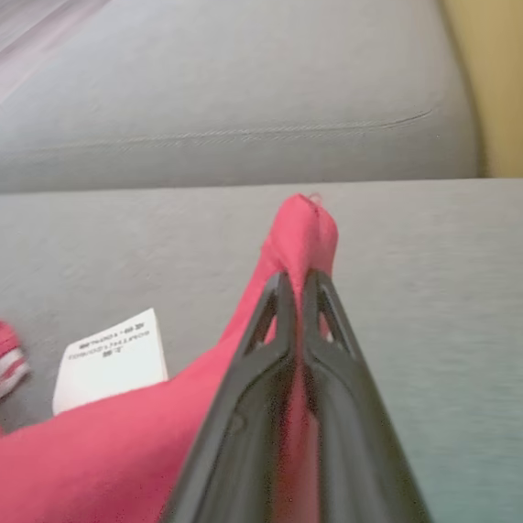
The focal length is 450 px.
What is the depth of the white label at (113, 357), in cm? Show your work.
True size: about 4.8 cm
Opposite edges: (57, 375), (161, 343)
Apparent size = sqrt((161 - 57)^2 + (375 - 343)^2) = 109 px
Depth = focal length * true size / apparent size = 450 * 4.8 / 109 = 19.8 cm
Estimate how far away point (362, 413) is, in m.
0.064
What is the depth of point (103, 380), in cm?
19.5
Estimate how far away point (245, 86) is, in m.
0.446
